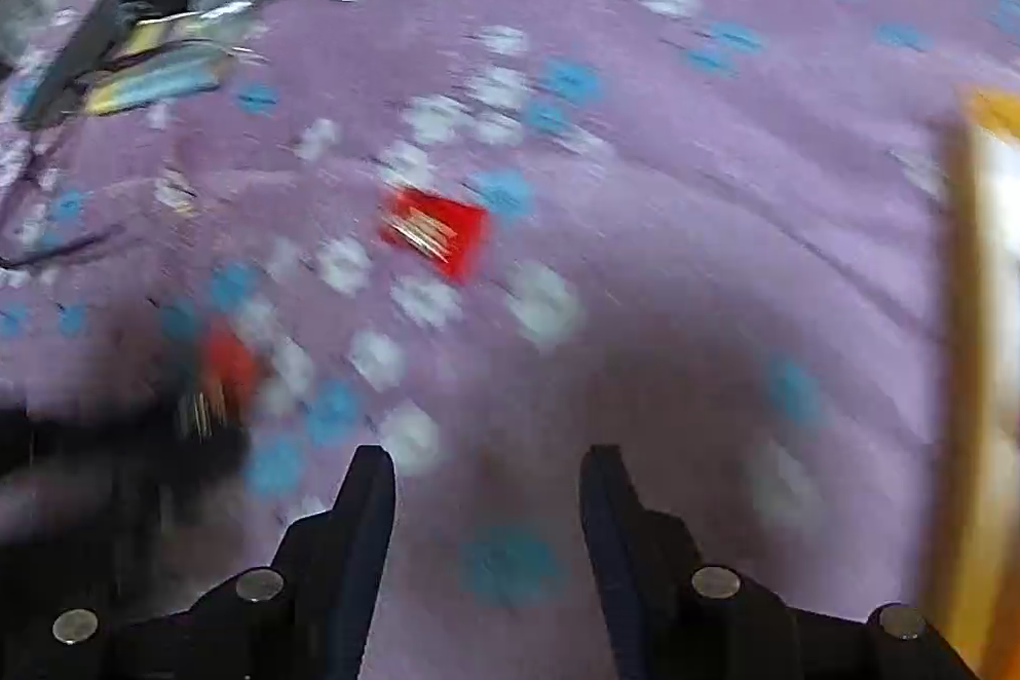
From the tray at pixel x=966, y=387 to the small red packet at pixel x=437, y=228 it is 191 mm.
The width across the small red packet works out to 24 mm.
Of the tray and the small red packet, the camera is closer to the tray.
